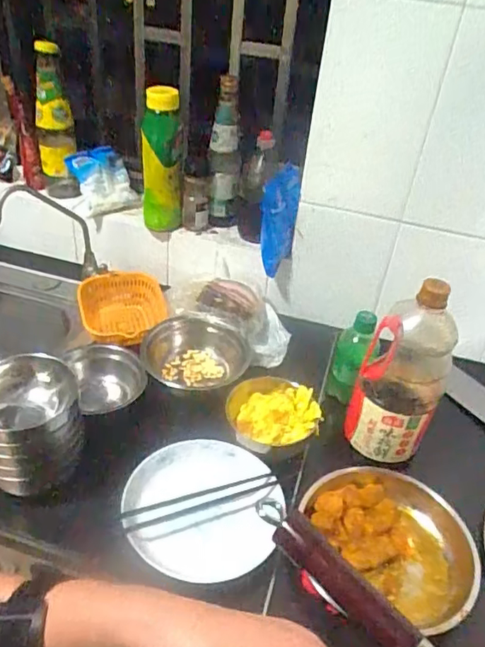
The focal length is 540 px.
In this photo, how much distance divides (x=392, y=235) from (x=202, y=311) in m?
0.337

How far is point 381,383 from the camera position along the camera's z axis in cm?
74.7

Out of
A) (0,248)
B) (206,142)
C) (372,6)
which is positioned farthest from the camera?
(0,248)

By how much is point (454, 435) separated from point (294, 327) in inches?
14.25

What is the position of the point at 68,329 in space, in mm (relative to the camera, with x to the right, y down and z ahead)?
(-329, 11, 1024)

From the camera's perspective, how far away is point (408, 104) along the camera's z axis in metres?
0.938

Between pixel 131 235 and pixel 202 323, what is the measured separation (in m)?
0.262

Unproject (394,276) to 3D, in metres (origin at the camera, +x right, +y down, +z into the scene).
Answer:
(0.266, -0.081, 0.954)

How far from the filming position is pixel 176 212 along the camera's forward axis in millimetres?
1000

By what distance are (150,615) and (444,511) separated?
50.3 centimetres

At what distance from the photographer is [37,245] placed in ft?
3.821

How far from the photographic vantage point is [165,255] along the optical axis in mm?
1044

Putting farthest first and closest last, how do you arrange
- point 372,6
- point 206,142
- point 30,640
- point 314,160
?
point 206,142 > point 314,160 > point 372,6 > point 30,640

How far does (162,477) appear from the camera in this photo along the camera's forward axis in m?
0.715

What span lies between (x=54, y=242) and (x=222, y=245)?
0.385 meters

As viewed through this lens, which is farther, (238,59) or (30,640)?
(238,59)

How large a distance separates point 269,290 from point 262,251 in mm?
94

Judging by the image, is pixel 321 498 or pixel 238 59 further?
pixel 238 59

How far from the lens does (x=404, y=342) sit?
0.687 m

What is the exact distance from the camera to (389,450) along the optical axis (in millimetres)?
744

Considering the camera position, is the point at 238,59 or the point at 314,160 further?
the point at 238,59

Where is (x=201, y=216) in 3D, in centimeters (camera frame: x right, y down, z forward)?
(-7.7, -19.8, 100.9)

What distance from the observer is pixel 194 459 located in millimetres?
721
